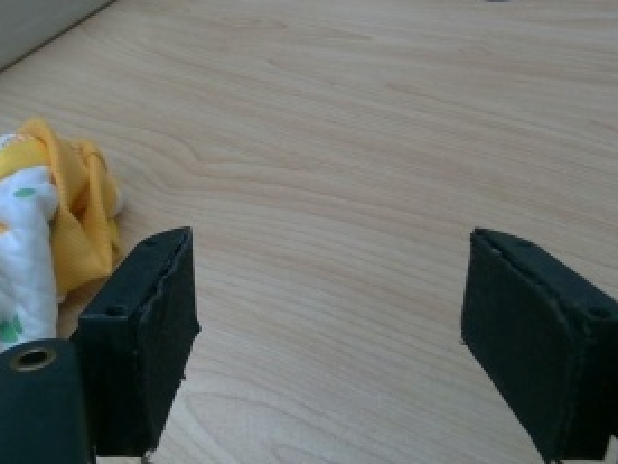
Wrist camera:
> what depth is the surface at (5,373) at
2.4 in.
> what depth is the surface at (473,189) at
9.5 in.
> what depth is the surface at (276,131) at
11.4 in.
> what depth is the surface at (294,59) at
13.5 in.
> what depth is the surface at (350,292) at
8.1 in.
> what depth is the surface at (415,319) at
7.7 in.
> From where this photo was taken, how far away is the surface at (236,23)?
It's about 15.4 in away.
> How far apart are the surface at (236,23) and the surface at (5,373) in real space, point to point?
Just about 15.0 in.
